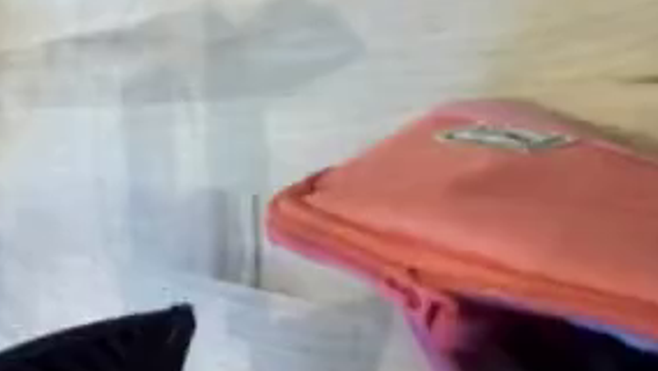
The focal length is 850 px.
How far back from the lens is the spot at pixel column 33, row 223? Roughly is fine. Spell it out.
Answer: sixty-four centimetres
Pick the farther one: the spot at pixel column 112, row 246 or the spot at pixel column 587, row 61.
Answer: the spot at pixel column 112, row 246
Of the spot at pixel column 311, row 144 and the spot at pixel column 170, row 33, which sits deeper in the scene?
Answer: the spot at pixel column 170, row 33
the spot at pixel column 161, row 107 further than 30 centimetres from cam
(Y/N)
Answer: Y
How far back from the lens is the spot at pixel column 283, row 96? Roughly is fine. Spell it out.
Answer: forty centimetres
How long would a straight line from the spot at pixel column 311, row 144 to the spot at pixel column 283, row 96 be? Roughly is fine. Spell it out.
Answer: three centimetres
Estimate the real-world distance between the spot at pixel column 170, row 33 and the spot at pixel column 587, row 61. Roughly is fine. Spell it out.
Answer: twenty-seven centimetres
